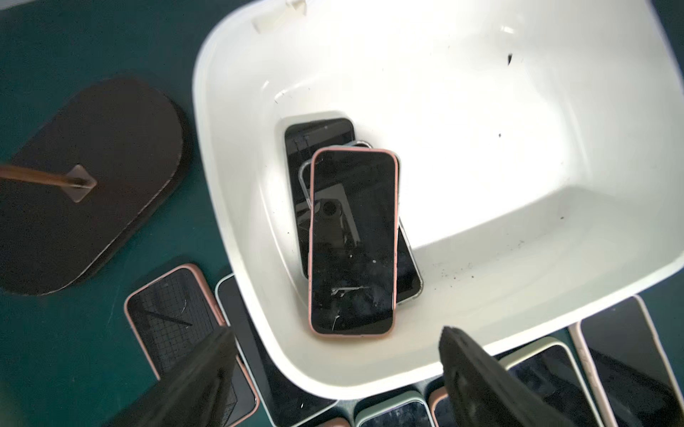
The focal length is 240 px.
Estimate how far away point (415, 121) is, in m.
0.25
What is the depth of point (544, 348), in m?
0.24
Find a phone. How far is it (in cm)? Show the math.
Position in the image: (352, 269)
Endpoints: (309, 240), (397, 242)
Size in pixels = sqrt((397 - 309)^2 + (242 - 240)^2) = 88 px
Real size ≈ 7.4 cm
Depth = focal length * real size / size in pixels = 240 * 7.4 / 88 = 20.2 cm
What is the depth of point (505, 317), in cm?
18.4
